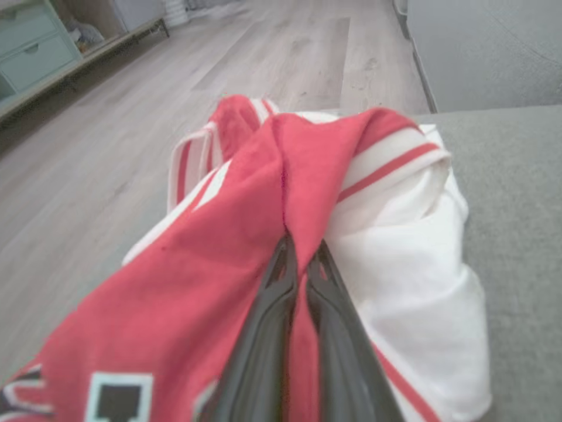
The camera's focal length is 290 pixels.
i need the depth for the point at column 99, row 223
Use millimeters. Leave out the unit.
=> 849
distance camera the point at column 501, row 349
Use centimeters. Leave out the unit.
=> 8.5
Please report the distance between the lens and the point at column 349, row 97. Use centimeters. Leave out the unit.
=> 107.1
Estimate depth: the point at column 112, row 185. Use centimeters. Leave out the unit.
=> 97.8
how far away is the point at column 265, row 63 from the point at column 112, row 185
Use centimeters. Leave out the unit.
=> 98.6
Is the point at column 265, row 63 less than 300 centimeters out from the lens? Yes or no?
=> Yes
